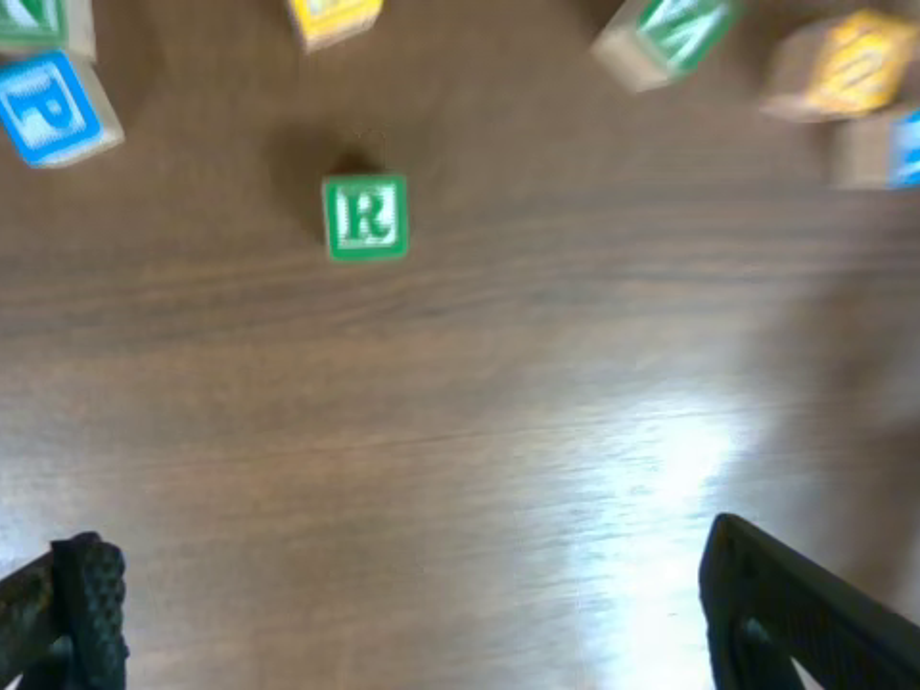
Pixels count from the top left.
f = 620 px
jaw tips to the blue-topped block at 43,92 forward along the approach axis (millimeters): 159
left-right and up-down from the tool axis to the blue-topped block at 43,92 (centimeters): left: 12.0; up: 5.7
